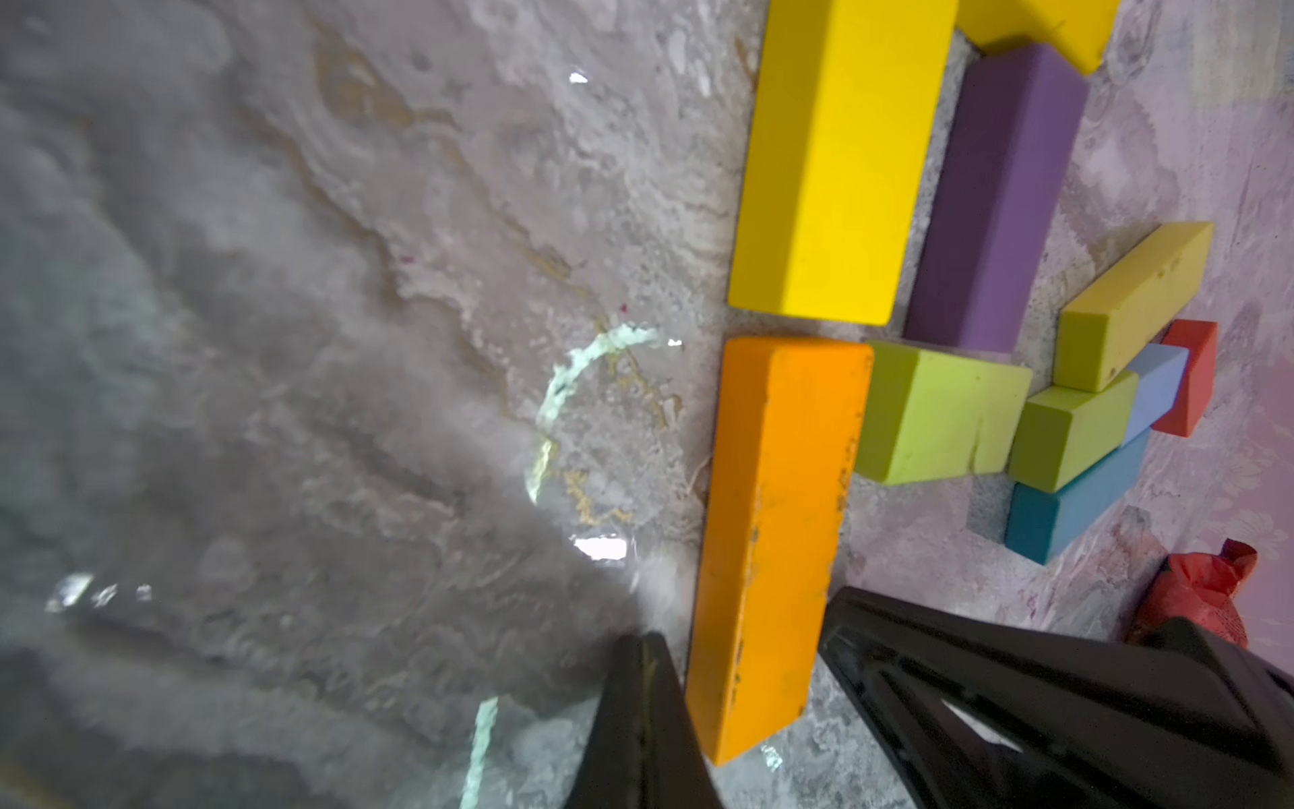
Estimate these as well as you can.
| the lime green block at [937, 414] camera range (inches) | 4.2 |
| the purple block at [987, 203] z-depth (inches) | 4.0 |
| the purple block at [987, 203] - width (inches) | 1.2 |
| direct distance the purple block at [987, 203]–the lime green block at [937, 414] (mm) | 45 |
